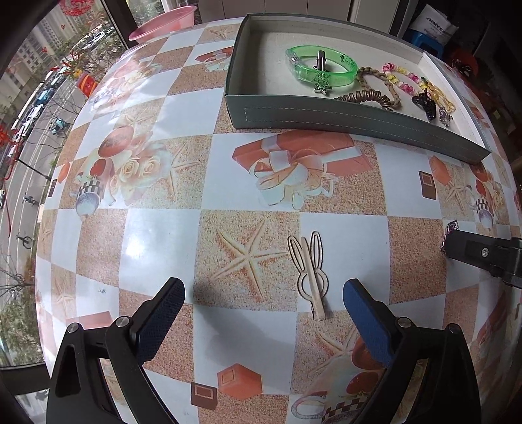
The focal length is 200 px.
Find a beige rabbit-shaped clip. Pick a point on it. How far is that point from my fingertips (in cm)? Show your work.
Where the fingertips would meet: pixel (262, 275), depth ≈ 13.1 cm
Beige rabbit-shaped clip: pixel (307, 258), depth ≈ 12.0 cm
Forward = object depth - fingertip depth = 12.0 - 13.1 = -1.1 cm
Right of the fingertips ≈ 2.7 cm
Down from the fingertips ≈ -1.3 cm
Straight-line distance = √(forward² + right² + down²) = √((-1.1)² + 2.7² + (-1.3)²) = 3.2 cm
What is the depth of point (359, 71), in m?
0.152
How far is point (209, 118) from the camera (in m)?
0.152
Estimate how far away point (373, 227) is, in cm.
12.5
